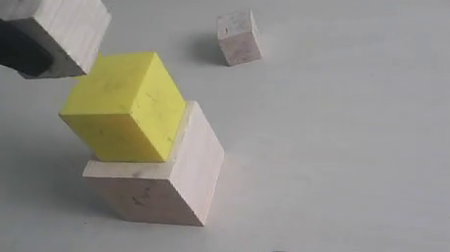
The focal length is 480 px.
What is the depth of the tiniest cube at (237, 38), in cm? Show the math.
Actual size ≈ 5.5 cm
Endpoints: (232, 13), (243, 63)
Size in the image = √((243 − 232)² + (63 − 13)²) = 51 px
Depth = focal length × actual size ÷ size in the image = 480 × 5.5 ÷ 51 = 51.8 cm
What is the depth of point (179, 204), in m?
0.403
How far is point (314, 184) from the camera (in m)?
0.425
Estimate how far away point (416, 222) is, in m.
0.380
